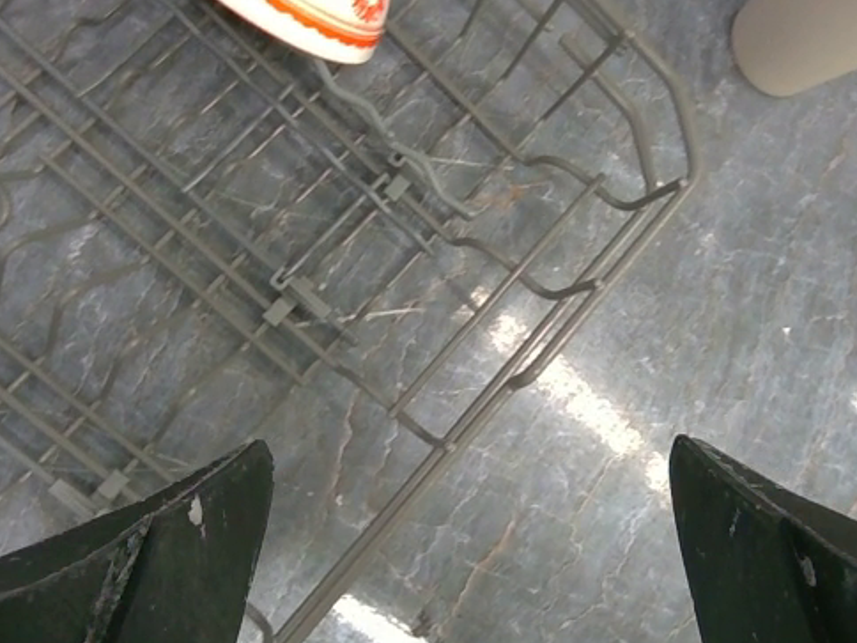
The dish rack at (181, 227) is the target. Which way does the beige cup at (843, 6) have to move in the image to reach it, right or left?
Left
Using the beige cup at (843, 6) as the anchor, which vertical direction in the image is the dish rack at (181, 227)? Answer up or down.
Down
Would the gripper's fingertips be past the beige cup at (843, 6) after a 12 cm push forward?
No
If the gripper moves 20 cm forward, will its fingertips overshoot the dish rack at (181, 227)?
Yes
